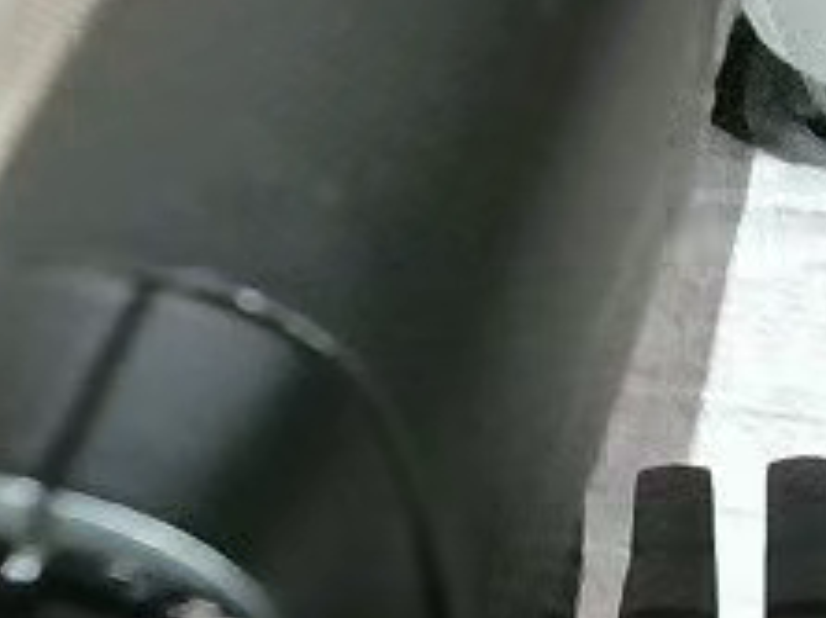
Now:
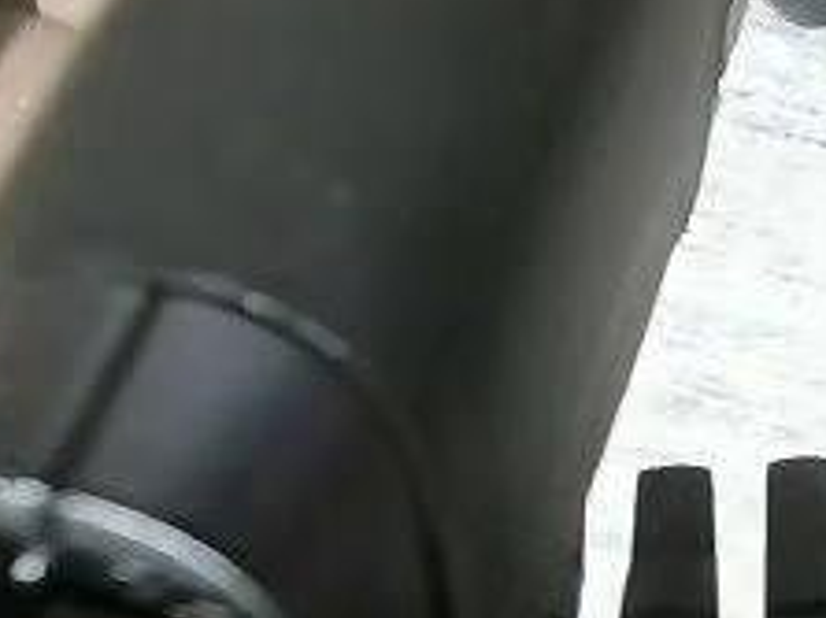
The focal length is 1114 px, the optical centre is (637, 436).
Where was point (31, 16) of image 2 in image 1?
hidden
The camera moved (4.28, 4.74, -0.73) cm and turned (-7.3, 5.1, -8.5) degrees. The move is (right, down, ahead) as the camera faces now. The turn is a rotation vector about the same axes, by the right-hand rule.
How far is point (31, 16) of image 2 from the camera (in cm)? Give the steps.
Same point in image 1: hidden, so can't triangulate
Depth ~ 40.1 cm
